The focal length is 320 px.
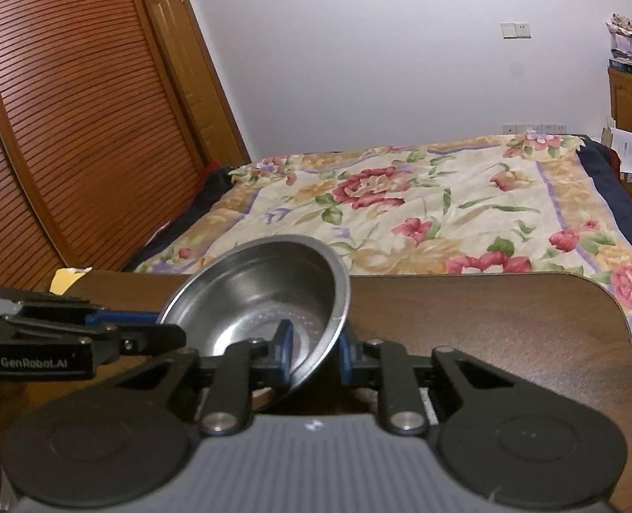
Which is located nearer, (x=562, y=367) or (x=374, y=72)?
(x=562, y=367)

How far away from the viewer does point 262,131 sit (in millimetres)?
2188

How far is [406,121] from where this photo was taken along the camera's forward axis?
1.772 meters

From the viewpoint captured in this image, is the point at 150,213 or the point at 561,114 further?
the point at 561,114

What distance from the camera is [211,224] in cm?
104.2

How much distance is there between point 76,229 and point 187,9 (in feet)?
6.029

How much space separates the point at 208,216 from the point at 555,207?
3.536ft

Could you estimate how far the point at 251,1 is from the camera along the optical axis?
155.0cm

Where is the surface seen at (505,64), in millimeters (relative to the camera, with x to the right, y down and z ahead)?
(1061, -1067, 1310)

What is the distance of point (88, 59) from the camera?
2.416ft

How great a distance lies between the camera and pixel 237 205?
1.127 meters

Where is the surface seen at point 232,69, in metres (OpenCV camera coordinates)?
(-0.590, -1.321, 1.932)

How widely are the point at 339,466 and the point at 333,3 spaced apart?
205.3cm

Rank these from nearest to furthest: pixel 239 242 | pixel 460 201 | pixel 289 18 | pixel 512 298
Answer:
pixel 512 298
pixel 460 201
pixel 239 242
pixel 289 18

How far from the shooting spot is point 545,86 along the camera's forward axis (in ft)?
4.165

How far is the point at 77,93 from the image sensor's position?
736 mm

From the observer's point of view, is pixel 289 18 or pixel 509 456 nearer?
pixel 509 456

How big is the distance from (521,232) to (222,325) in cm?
65.9

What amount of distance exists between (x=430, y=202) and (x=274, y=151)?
1689 millimetres

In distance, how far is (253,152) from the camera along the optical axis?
2.324m

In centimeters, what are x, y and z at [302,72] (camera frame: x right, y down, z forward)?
(-8.4, -117.1, 179.5)

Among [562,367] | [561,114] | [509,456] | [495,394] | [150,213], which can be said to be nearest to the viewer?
[509,456]

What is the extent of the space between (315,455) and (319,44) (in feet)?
6.775
